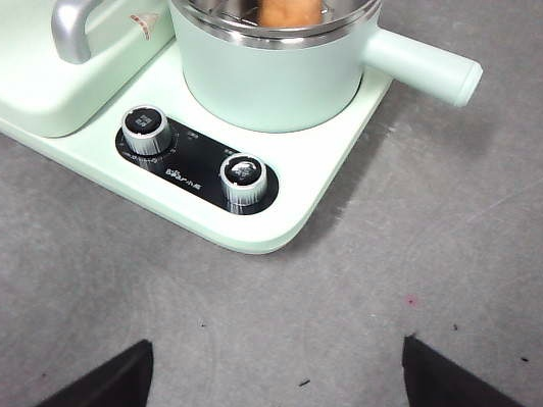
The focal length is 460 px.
Please give the three-axis offset from the jaws to the lid located at (7,71). Measure in mm. Leave out the unit. Count right and down and forward as positive.
Answer: -200, -67, 261
Robot, how far are your fingertips from the pot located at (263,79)? Measure in mm. Leave out the unit.
Answer: 242
The orange-brown potato: lateral and vertical shift needed to align the TCP? Measure in mm. Leave out the unit. Positive means right and down.
Answer: 7, -103
Would moving the gripper 300mm in its pointing direction leave it still before the orange-brown potato? Return a boolean.
Answer: False
